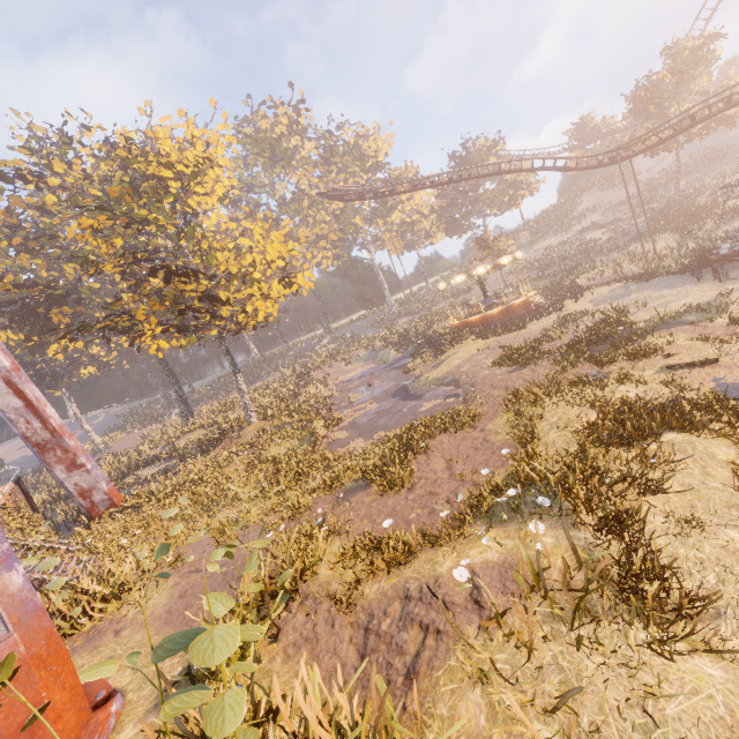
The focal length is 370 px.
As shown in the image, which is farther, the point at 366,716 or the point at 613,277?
the point at 613,277

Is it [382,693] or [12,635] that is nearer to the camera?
[382,693]

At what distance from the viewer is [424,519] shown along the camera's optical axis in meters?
8.59

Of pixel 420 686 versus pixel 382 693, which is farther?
pixel 420 686

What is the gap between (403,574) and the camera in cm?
675

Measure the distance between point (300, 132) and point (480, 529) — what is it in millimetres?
71791

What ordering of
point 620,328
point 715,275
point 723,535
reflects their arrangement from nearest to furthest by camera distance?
point 723,535 < point 620,328 < point 715,275

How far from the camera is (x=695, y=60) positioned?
37.1 m

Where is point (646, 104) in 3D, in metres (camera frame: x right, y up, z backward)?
(33.26, 31.87, -44.44)

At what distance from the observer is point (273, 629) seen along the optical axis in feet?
22.1

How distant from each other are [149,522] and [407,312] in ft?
170

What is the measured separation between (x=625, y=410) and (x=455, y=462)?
4472mm

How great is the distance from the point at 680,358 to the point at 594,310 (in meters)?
12.6

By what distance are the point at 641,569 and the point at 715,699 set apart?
4.56 feet

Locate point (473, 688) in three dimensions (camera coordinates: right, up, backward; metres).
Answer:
(1.24, -3.79, -4.39)

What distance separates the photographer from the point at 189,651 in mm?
2977

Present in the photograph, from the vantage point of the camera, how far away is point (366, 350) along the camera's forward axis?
1719 inches

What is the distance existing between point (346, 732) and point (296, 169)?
2702 inches

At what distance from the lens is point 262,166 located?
61.4 metres

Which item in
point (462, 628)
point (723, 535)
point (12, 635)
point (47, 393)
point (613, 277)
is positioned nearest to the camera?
point (462, 628)

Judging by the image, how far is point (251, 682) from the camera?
16.3 ft

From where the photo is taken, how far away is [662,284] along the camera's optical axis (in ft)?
73.7

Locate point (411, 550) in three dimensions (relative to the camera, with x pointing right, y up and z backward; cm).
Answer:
(81, -349, -714)
